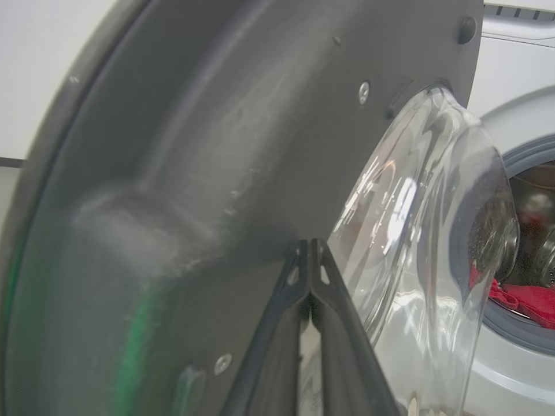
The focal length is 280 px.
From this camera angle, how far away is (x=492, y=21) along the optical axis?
33.2cm

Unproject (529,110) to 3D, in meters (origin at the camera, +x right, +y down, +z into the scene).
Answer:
(0.333, -0.132, 0.338)

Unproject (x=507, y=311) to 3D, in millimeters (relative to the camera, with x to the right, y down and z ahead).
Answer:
(398, 180, 431)

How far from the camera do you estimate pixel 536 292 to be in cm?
45.8

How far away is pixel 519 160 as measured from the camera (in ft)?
1.204

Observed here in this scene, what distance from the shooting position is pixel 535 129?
13.51 inches

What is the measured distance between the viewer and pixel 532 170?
377 mm

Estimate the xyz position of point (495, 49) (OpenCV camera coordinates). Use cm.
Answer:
(28.0, -20.7, 33.6)

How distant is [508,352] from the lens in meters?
0.426

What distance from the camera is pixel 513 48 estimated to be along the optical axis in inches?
12.77

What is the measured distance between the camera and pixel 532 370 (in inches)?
15.92

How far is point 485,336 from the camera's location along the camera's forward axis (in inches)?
17.48
